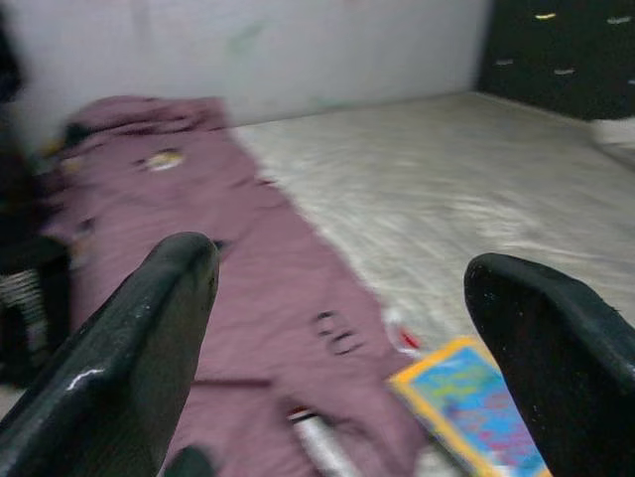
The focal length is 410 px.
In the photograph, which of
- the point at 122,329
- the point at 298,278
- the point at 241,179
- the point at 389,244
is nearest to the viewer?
the point at 122,329

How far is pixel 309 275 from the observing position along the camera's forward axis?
704mm

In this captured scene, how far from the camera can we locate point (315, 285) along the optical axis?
680 millimetres

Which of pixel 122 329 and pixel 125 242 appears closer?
pixel 122 329

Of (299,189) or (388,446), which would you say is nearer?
(388,446)

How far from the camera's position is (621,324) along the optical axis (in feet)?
0.21

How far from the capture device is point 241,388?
518mm

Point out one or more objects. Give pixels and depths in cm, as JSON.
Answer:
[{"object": "blanket", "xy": [249, 288], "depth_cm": 68.4}, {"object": "book", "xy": [477, 398], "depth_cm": 51.0}]

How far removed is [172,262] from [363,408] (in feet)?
1.38

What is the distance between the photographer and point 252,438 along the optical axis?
1.491 ft

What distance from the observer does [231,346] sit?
0.58 meters

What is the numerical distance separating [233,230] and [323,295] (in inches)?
11.19

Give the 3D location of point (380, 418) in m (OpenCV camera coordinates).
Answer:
(0.067, 0.200, 0.443)

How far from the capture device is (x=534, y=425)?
0.251 feet

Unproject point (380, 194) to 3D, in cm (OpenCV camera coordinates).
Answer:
(15.4, -11.1, 101.7)

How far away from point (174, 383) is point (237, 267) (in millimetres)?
674

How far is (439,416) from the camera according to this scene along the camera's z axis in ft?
1.57

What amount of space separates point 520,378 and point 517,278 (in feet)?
0.07
